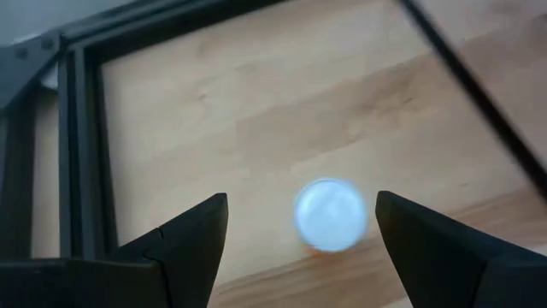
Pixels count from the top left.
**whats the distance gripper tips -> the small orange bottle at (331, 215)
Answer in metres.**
It measures 0.014 metres.

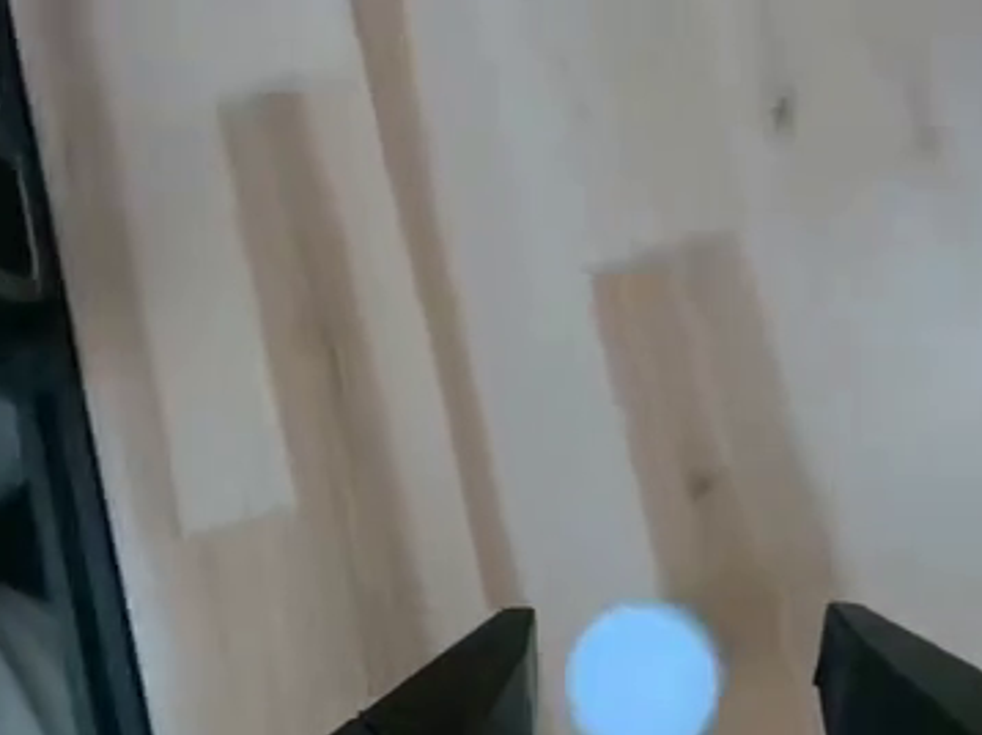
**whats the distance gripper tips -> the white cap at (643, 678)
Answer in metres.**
It measures 0.049 metres.

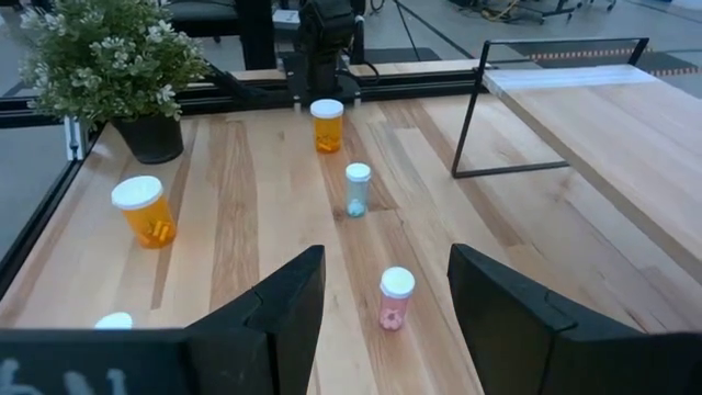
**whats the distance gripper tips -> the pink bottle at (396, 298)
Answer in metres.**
It measures 0.179 metres.

